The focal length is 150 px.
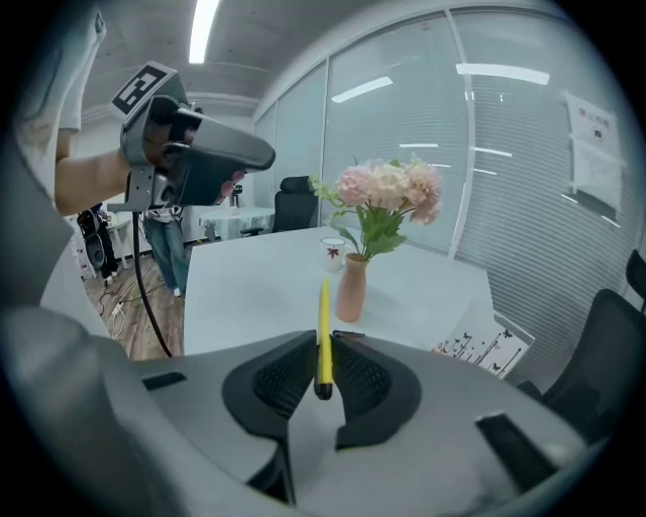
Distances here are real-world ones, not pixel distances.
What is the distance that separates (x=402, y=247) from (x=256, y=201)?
9.678 ft

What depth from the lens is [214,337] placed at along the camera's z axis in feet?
0.738

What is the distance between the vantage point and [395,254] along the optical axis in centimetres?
66.0

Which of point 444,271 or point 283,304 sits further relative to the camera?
point 444,271

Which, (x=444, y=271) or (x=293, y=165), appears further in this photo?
(x=293, y=165)

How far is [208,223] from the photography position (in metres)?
1.406

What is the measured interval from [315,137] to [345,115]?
0.399 metres

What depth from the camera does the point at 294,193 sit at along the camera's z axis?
148.3cm

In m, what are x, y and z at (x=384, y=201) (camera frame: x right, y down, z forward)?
(0.059, -0.052, 0.137)

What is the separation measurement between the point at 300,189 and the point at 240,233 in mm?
761

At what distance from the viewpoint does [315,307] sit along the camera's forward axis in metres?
0.332

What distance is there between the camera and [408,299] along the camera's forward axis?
0.363 metres

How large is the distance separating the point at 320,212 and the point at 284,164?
3.244 feet

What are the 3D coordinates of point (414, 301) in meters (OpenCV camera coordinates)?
(0.240, 0.122, 0.356)

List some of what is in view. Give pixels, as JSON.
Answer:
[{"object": "knife", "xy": [323, 303]}]

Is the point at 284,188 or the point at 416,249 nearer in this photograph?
the point at 416,249

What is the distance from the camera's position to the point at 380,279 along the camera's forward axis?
457mm

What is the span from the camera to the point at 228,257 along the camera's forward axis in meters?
0.534
